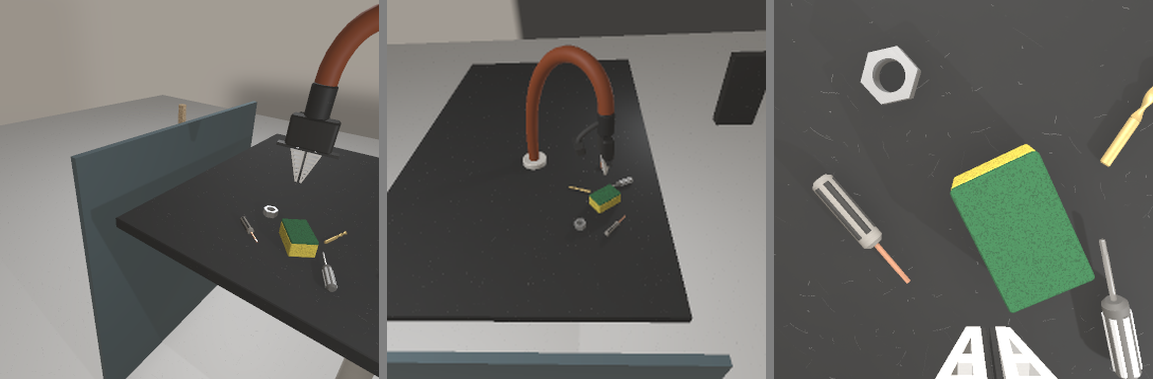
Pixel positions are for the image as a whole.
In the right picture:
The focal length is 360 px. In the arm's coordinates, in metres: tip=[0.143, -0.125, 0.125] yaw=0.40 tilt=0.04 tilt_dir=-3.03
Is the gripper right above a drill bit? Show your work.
Drill bit: at (1137, 114)
Going straight down, the gripper lands at: (980, 221)
Offset right in the image ≈ 0.101 m
Offset up in the image ≈ 0.062 m
Image right, in the arm's axes = (cos(yaw), sin(yaw)) = (cos(0.40), sin(0.40)) = (0.921, 0.389)
Image up, in the arm's axes = (-sin(yaw), cos(yaw)) = (-0.389, 0.921)
Move = offset right × image right + offset up × image up = 0.101 × (0.921, 0.389) + 0.062 × (-0.389, 0.921) = (0.069, 0.096) m
New position = tip + move = (0.143, -0.125) + (0.069, 0.096) = (0.212, -0.029) m
Length of the move = √(0.069² + 0.096²) = 0.118 m
Lined up (within 0.02 m)? 0.118 ≥ 0.02, so no
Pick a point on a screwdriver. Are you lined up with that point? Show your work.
Screwdriver: at (851, 216)
Going straight down, the gripper lands at: (980, 221)
Offset right in the image ≈ -0.086 m
Offset up in the image ≈ -0.007 m
Image right, in the arm's axes = (cos(yaw), sin(yaw)) = (cos(0.40), sin(0.40)) = (0.921, 0.389)
Image up, in the arm's axes = (-sin(yaw), cos(yaw)) = (-0.389, 0.921)
Move = offset right × image right + offset up × image up = -0.086 × (0.921, 0.389) + (-0.007) × (-0.389, 0.921) = (-0.076, -0.040) m
New position = tip + move = (0.143, -0.125) + (-0.076, -0.040) = (0.067, -0.165) m
Length of the move = √((-0.076)² + (-0.040)²) = 0.086 m
Lined up (within 0.02 m)? 0.086 ≥ 0.02, so no
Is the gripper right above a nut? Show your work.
Nut: at (875, 68)
Going straight down, the gripper lands at: (980, 221)
Offset right in the image ≈ -0.068 m
Offset up in the image ≈ 0.091 m
Image right, in the arm's axes = (cos(yaw), sin(yaw)) = (cos(0.40), sin(0.40)) = (0.921, 0.389)
Image up, in the arm's axes = (-sin(yaw), cos(yaw)) = (-0.389, 0.921)
Move = offset right × image right + offset up × image up = -0.068 × (0.921, 0.389) + 0.091 × (-0.389, 0.921) = (-0.098, 0.057) m
New position = tip + move = (0.143, -0.125) + (-0.098, 0.057) = (0.045, -0.068) m
Length of the move = √((-0.098)² + 0.057²) = 0.113 m
Lined up (within 0.02 m)? 0.113 ≥ 0.02, so no
